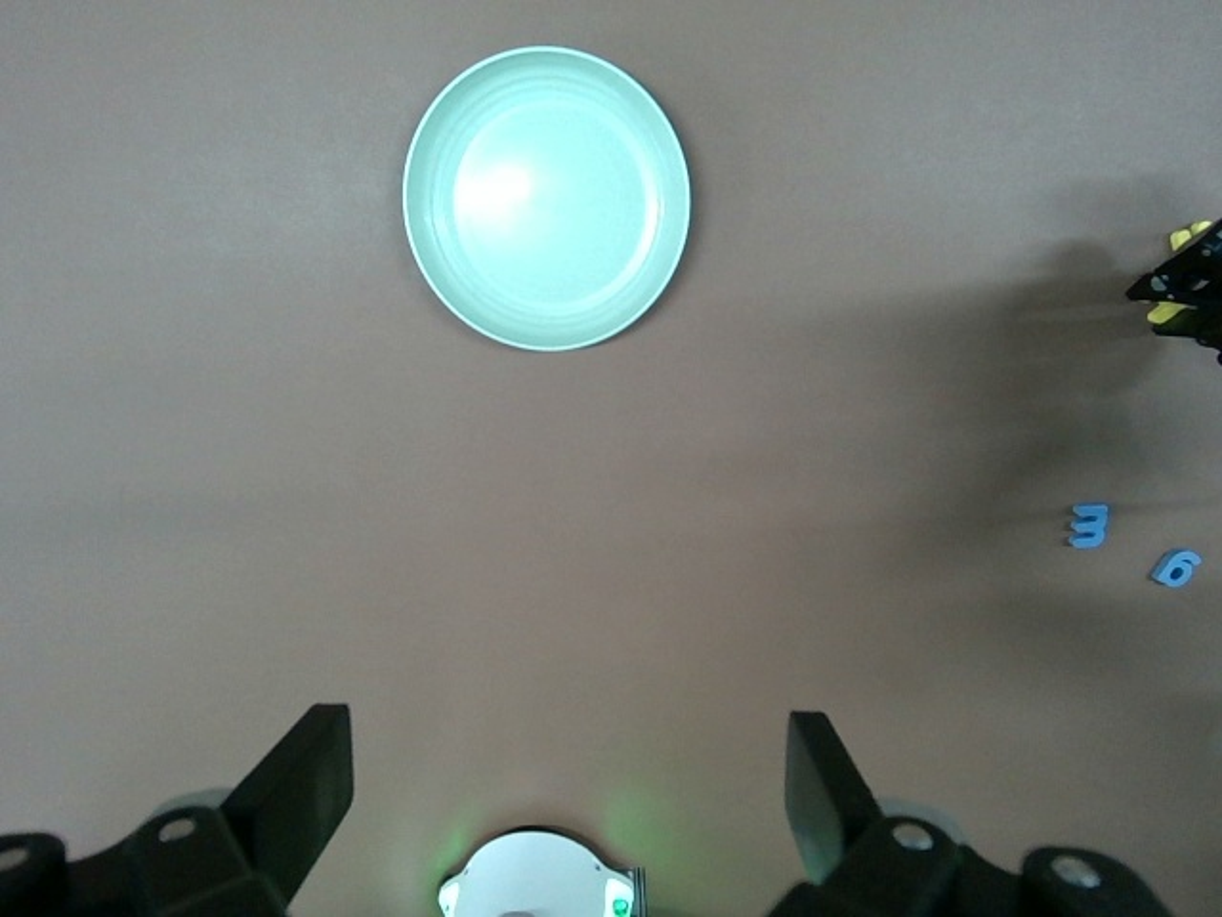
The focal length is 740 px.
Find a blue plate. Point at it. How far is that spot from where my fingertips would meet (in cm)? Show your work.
Where the fingertips would meet: at (570, 746), depth ≈ 16.4 cm
Blue plate: at (545, 176), depth ≈ 52.5 cm
Forward = object depth - fingertip depth = 52.5 - 16.4 = 36.1 cm
Right of the fingertips ≈ -4.1 cm
Down from the fingertips ≈ -26.8 cm
Straight-line distance = √(forward² + right² + down²) = √(36.1² + (-4.1)² + (-26.8)²) = 45.1 cm
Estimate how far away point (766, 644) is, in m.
0.640
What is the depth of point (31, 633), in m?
0.650
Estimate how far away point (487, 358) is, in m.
0.570
